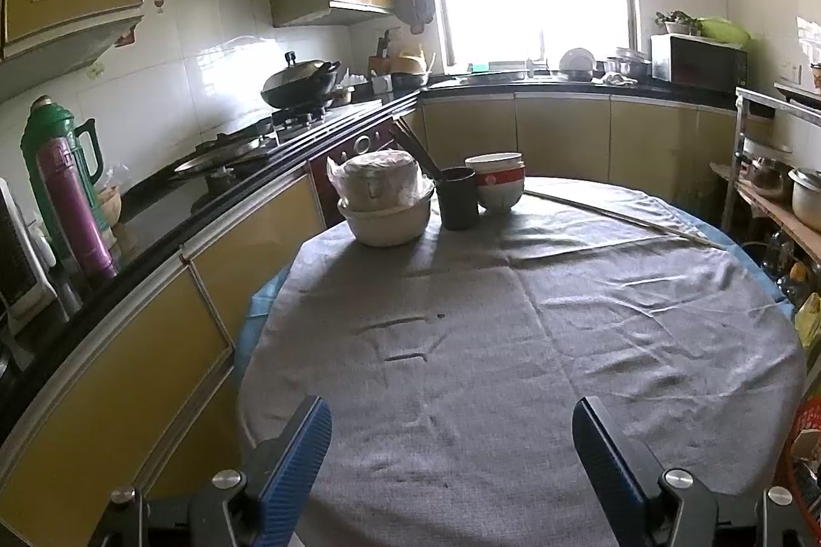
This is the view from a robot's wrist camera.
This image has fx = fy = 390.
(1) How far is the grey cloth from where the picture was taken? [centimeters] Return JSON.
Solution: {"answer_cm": 46.7}
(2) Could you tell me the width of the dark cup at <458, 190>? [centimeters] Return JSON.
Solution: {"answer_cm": 7.3}
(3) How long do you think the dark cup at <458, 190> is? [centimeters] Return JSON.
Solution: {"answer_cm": 12.7}
